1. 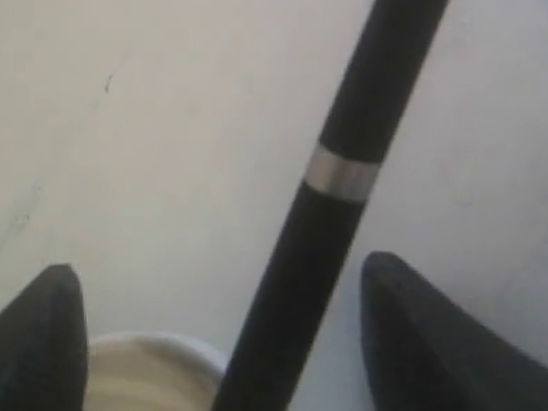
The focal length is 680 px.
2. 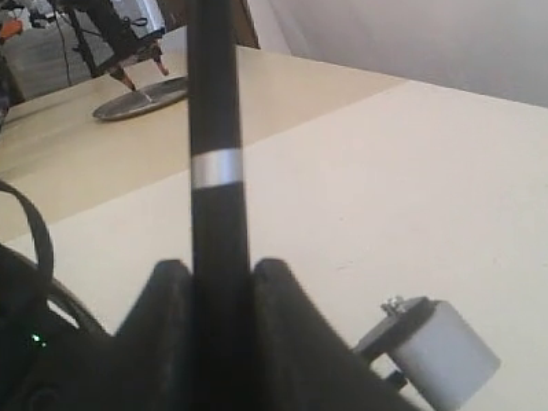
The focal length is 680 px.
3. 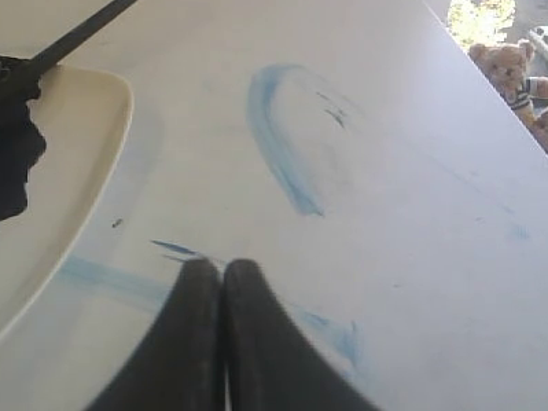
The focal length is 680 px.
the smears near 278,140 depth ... 16.3 in
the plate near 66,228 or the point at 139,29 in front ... the plate near 66,228
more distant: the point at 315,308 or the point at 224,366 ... the point at 315,308
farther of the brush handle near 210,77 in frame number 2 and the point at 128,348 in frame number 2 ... the brush handle near 210,77 in frame number 2
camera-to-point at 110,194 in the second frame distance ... 35.4 in
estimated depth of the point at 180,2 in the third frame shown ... 21.4 in
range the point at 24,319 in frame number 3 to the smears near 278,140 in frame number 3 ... 7.3 in
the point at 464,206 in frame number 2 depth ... 22.3 in
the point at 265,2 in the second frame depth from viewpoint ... 77.4 in
